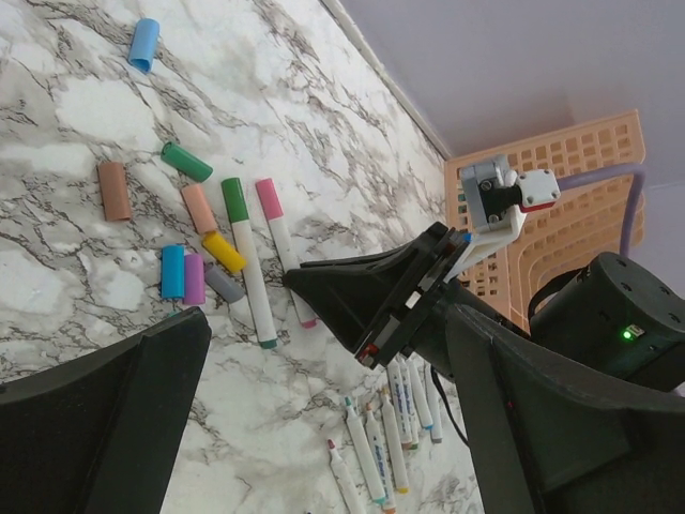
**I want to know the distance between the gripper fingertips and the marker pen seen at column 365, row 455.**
approx. 27.8 cm

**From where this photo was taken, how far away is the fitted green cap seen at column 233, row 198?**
approx. 28.8 cm

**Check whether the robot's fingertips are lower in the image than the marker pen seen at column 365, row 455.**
no

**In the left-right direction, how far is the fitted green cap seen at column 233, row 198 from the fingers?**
left 6.9 cm

